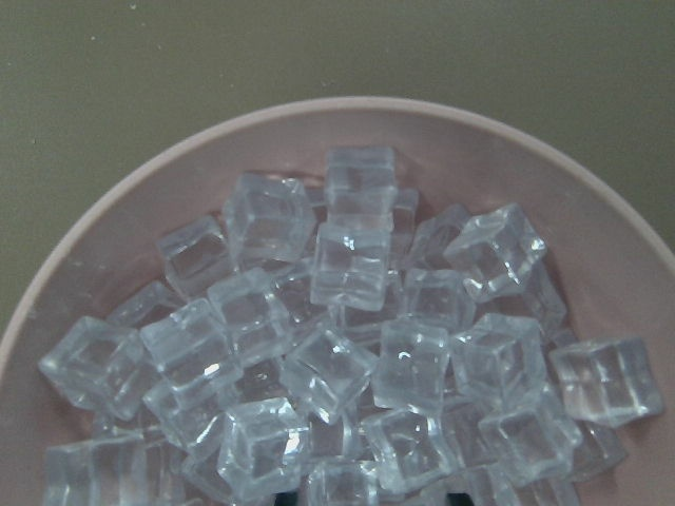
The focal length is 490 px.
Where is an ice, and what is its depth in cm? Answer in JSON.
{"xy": [608, 385], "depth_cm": 15.4}
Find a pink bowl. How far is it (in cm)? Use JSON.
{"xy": [613, 266], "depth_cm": 15.3}
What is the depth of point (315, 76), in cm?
23.9
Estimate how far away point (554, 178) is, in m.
0.144
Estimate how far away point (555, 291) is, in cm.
17.1
